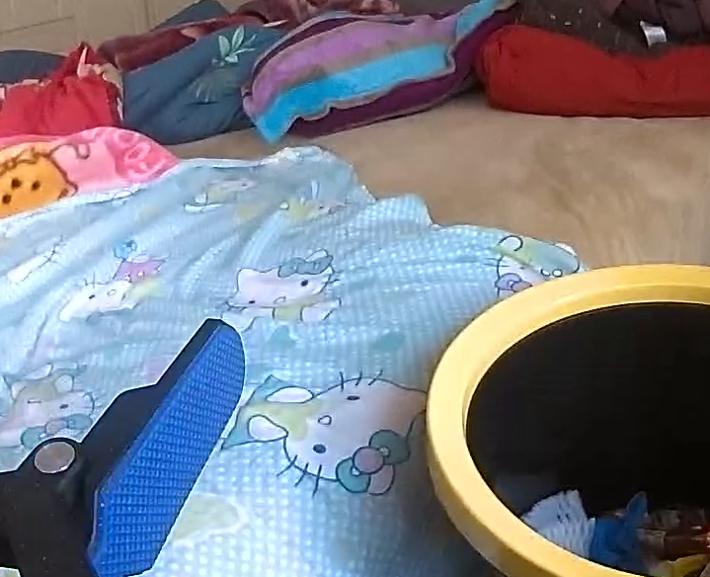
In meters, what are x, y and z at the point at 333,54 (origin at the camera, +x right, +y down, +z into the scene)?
(-0.044, -0.377, 0.944)

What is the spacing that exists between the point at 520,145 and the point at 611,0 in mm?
361

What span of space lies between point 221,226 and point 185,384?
0.53 m

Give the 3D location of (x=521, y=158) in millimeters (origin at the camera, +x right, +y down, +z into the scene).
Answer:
(212, -164, 738)

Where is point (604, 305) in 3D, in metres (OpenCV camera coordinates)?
(0.167, 0.016, 0.388)

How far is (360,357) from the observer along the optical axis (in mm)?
406

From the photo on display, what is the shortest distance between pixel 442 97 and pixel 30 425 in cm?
87.6

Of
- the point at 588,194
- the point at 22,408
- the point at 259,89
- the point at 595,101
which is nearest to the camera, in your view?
the point at 22,408

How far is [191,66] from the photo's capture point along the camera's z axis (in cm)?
107.0

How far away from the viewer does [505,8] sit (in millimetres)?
990

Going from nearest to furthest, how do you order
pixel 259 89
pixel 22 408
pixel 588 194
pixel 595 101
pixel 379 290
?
pixel 22 408
pixel 379 290
pixel 588 194
pixel 595 101
pixel 259 89

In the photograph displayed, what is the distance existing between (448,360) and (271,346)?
5.49 inches

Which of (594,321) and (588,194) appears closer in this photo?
(594,321)

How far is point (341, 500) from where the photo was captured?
0.32 metres

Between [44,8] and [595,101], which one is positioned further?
[44,8]

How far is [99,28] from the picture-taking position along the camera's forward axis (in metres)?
2.70

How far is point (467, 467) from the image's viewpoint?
0.873ft

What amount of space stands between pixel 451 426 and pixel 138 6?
3.15 m

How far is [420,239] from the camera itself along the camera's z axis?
0.50 m

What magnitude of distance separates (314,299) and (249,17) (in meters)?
1.31

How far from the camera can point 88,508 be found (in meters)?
0.08

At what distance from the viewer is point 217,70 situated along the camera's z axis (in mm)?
1096

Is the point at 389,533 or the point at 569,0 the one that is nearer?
the point at 389,533
